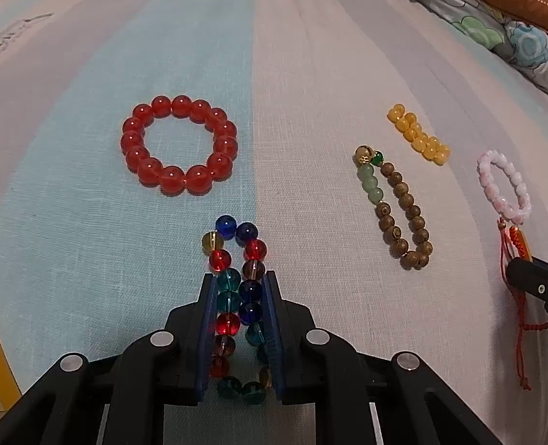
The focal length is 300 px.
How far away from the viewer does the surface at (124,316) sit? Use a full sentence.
The camera sees the surface at (124,316) at a depth of 11 cm.
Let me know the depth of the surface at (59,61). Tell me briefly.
The camera depth at the surface at (59,61) is 20 cm.
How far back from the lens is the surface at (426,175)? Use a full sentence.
The distance between the lens and the surface at (426,175) is 18 cm.
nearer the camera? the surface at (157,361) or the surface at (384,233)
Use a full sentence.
Depth-wise, of the surface at (157,361) and the surface at (384,233), the nearer is the surface at (157,361).
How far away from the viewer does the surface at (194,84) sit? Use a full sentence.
The image puts the surface at (194,84) at a depth of 19 cm.
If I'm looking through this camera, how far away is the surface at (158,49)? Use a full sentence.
In camera coordinates, the surface at (158,49) has a depth of 22 cm.
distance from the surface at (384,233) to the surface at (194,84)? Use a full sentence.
distance from the surface at (384,233) to the surface at (194,84) is roughly 16 cm
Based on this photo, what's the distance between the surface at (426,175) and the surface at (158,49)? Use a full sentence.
As the crow flies, the surface at (426,175) to the surface at (158,49) is 24 cm.
